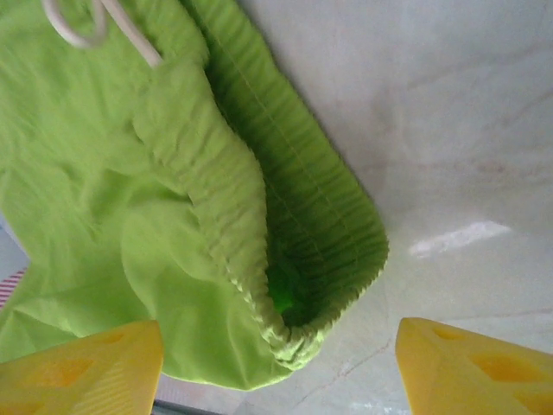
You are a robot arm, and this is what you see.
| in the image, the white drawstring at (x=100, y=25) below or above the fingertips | Above |
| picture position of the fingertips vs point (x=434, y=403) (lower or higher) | Higher |
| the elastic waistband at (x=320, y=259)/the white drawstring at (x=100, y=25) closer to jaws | The elastic waistband |
